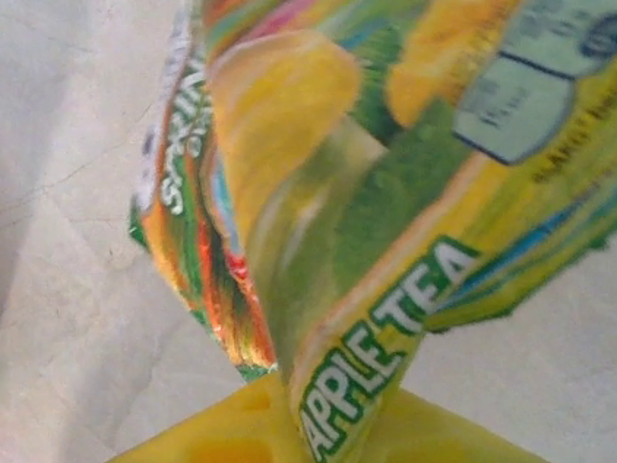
What's the distance from my viewpoint to the surface at 430,383? Answer in a sentence.
The distance between the camera and the surface at 430,383 comes out to 17.3 cm.
What is the distance between the camera and the surface at 24,228? Answer in a sentence.
The image puts the surface at 24,228 at a depth of 22.8 cm.
Measure how far the surface at 430,383 and the surface at 24,228 are from each other. Answer in a sentence.
Measured point to point, the surface at 430,383 and the surface at 24,228 are 16.5 cm apart.
Check which of the surface at 75,379 and the surface at 568,357 is farther from the camera. Answer in a sentence.
Between the surface at 75,379 and the surface at 568,357, the one lying at greater depth is the surface at 75,379.
Which is nearer in depth, the surface at 98,82 or the surface at 408,453? Answer in a sentence.
In the comparison between the surface at 98,82 and the surface at 408,453, the closer to the camera is the surface at 408,453.
What's the range from the camera to the surface at 0,415? Answer in a sentence.
The camera is separated from the surface at 0,415 by 25.0 cm.
What's the length of the vector from the surface at 98,82 to the surface at 408,453? Answer in a sentence.
The distance of the surface at 98,82 from the surface at 408,453 is about 17.6 cm.
